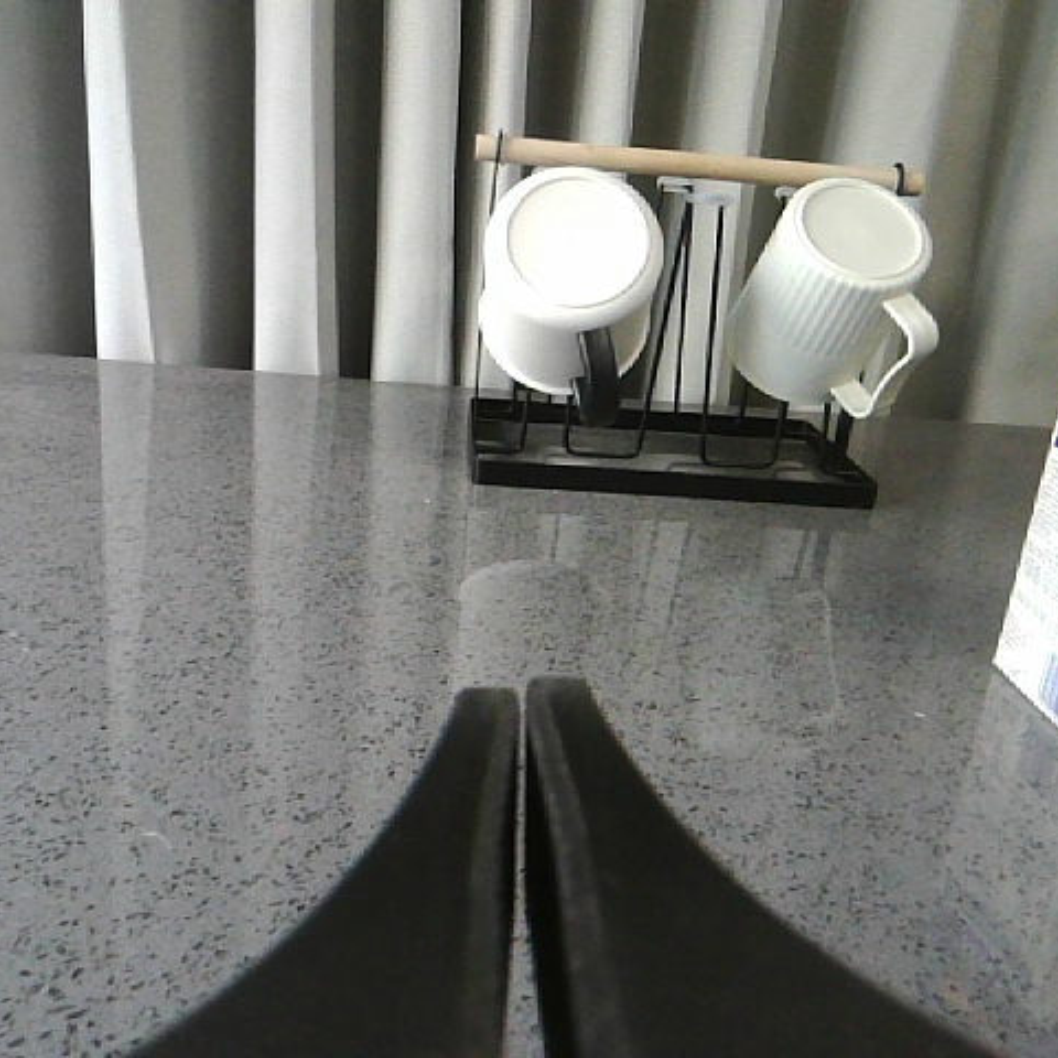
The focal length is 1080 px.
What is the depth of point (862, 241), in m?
0.538
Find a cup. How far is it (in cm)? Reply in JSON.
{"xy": [840, 265], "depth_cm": 52.6}
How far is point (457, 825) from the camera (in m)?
0.084
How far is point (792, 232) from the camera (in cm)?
53.7
